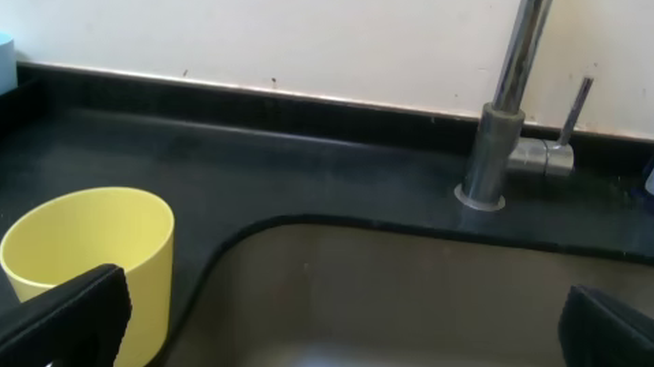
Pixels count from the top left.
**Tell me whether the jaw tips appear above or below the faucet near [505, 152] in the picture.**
below

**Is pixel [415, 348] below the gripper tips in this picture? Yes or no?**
yes

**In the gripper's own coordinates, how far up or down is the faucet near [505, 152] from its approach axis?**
12.1 centimeters down

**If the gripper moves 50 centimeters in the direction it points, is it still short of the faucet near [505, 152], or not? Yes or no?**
no

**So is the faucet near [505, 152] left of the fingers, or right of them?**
right

